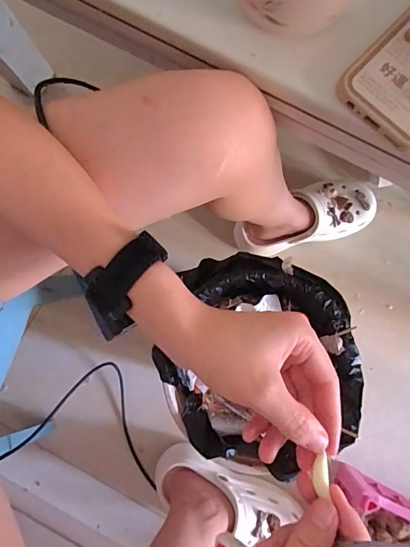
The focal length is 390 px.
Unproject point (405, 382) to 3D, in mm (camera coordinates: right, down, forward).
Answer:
(365, 190, 732)

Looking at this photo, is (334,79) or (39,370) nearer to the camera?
(334,79)

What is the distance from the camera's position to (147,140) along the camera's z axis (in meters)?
0.27

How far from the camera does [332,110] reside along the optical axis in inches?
11.10

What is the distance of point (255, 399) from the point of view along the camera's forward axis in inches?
9.14

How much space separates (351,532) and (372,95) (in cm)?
27.3

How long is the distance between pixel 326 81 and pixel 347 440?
38.8 centimetres

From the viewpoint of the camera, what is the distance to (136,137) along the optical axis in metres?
0.27

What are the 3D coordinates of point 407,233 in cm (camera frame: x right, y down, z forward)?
(39.7, -8.3, 75.0)

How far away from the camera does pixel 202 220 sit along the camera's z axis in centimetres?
73.3

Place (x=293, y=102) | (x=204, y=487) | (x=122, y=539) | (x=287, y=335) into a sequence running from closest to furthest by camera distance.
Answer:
(x=287, y=335)
(x=293, y=102)
(x=204, y=487)
(x=122, y=539)

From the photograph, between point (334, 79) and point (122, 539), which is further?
point (122, 539)

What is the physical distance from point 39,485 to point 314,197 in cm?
68.0

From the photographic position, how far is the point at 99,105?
0.937ft

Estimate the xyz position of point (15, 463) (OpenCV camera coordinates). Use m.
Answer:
(-0.323, 0.315, 0.739)

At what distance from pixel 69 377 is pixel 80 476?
0.550 feet

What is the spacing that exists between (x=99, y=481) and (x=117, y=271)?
2.017ft

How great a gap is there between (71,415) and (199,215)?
418 millimetres

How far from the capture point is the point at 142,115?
0.27 meters

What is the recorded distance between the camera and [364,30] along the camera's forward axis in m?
0.27

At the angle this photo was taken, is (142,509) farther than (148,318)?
Yes

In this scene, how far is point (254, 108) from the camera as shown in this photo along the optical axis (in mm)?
282

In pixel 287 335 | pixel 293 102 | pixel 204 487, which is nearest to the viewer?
pixel 287 335
